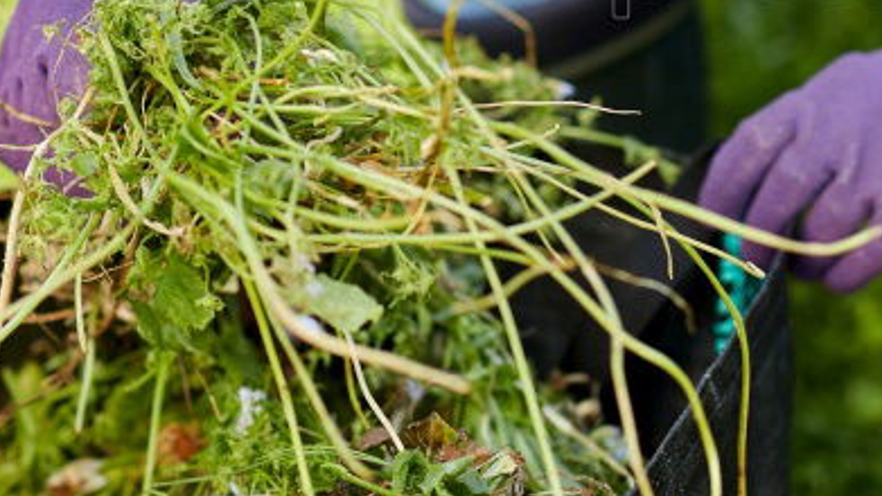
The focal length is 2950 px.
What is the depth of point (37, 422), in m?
1.084
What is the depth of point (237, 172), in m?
0.947
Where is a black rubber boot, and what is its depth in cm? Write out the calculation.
Position in the image: (616, 30)
Edges: (420, 32), (702, 30)
Apparent size = √((702 − 420)² + (32 − 30)²) = 282 px
Real size ≈ 12.0 cm
Depth = focal length × real size / apparent size = 2950 × 12.0 / 282 = 125.5 cm
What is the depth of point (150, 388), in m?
1.082
